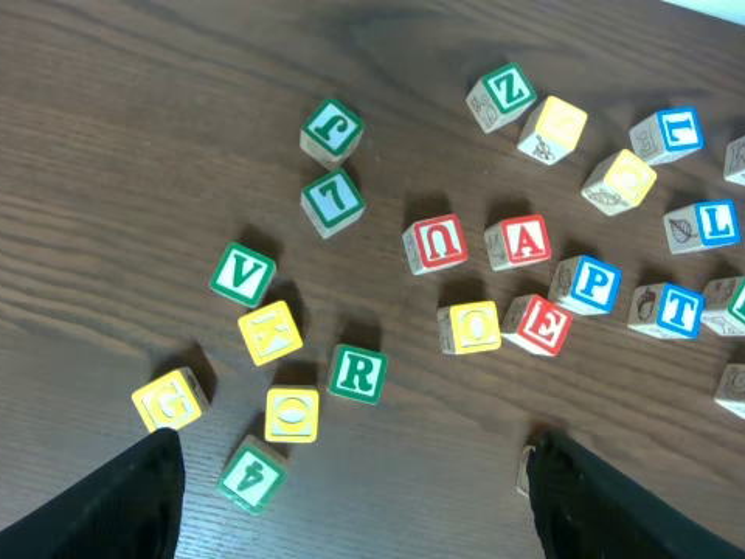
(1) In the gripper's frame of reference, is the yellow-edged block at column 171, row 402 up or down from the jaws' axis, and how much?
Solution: 11.5 cm down.
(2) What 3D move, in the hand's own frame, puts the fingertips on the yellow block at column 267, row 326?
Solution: 5.0 cm left; 8.3 cm down; 18.3 cm forward.
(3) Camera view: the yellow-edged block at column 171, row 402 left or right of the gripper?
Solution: Left.
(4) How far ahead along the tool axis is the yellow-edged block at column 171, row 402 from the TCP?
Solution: About 15.4 cm.
